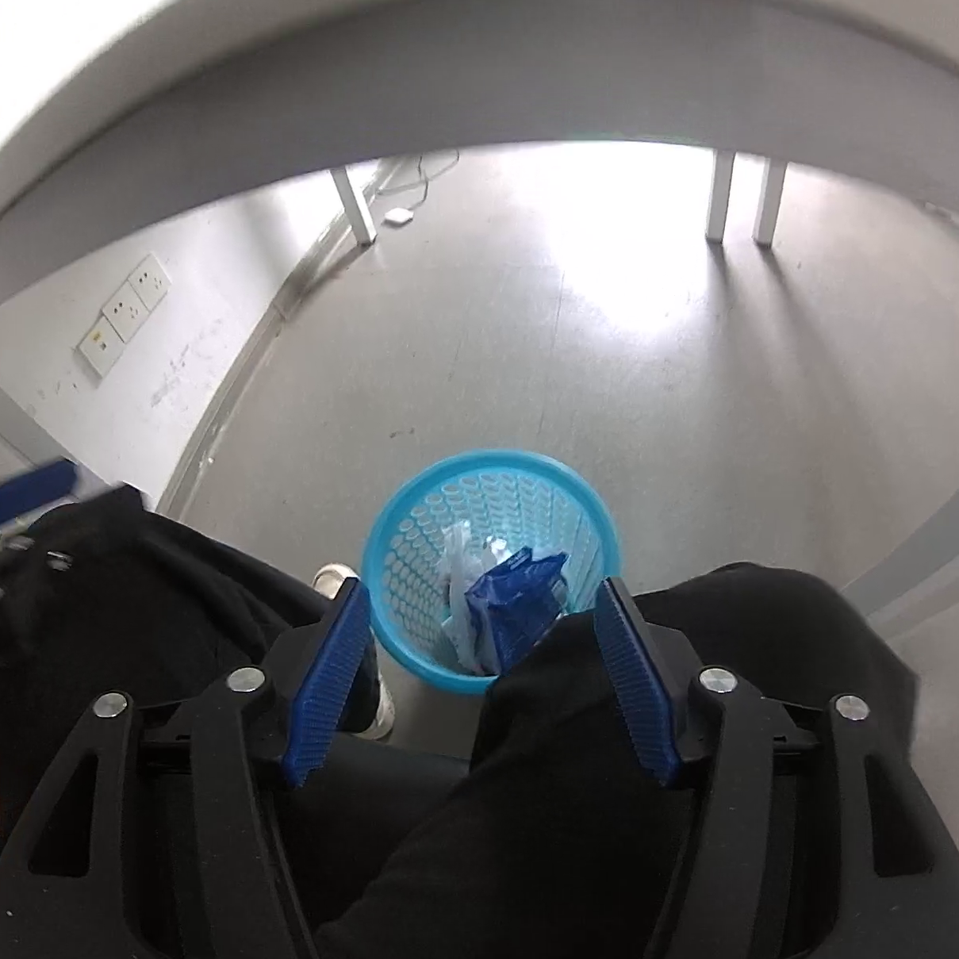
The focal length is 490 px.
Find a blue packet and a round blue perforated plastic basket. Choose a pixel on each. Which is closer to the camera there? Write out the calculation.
Blue packet: pixel (517, 597), depth ≈ 53.4 cm
Round blue perforated plastic basket: pixel (522, 497), depth ≈ 59.5 cm
Depths: 53.4 < 59.5
Closer: blue packet
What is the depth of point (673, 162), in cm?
140.3
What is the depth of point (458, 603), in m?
0.553
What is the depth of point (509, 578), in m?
0.580
